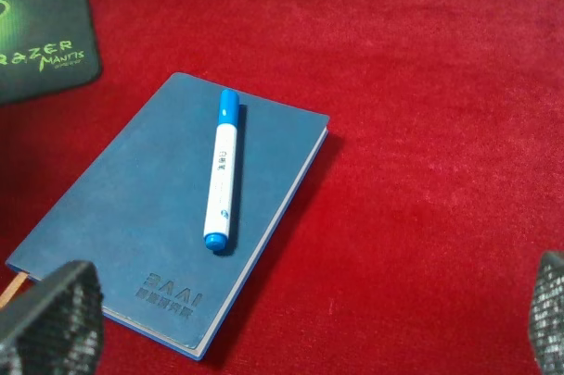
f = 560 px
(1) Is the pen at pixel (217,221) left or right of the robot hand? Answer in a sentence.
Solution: The side of the gripper that the pen at pixel (217,221) is on is the left.
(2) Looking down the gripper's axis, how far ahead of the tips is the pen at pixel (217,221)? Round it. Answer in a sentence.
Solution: Depth-wise, along the approach, the pen at pixel (217,221) lies in front of the fingers by 23 centimetres.
